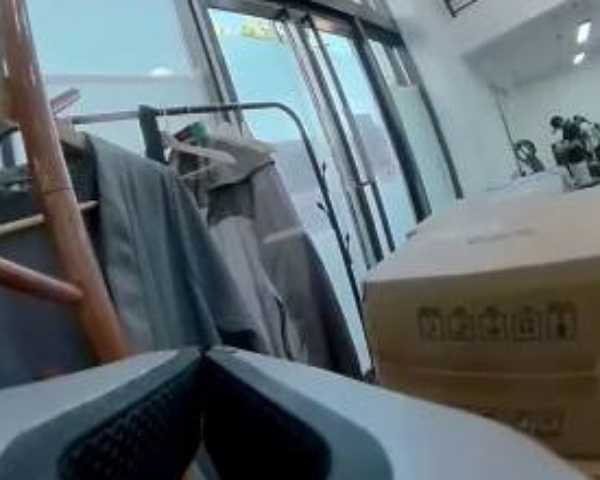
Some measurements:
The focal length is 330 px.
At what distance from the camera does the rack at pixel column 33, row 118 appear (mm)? It's about 203 millimeters away.
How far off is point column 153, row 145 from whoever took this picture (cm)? 78.2 centimeters, roughly.
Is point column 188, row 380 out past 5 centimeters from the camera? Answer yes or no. Yes
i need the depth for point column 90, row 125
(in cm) About 69.0 centimeters from the camera.
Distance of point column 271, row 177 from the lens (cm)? 80.6 centimeters or so.
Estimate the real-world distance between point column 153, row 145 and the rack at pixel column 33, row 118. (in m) Around 0.619 meters.
